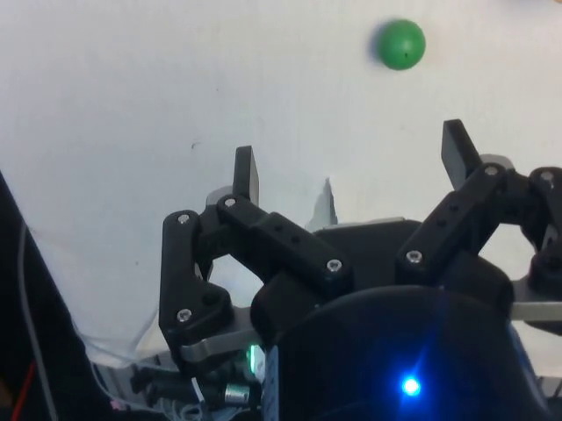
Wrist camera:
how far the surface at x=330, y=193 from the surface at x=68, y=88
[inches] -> About 11.9 inches.
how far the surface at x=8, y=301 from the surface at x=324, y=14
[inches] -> About 25.9 inches.
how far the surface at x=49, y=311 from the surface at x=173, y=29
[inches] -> About 20.5 inches.
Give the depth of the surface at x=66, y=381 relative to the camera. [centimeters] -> It's 102.4 centimeters away.
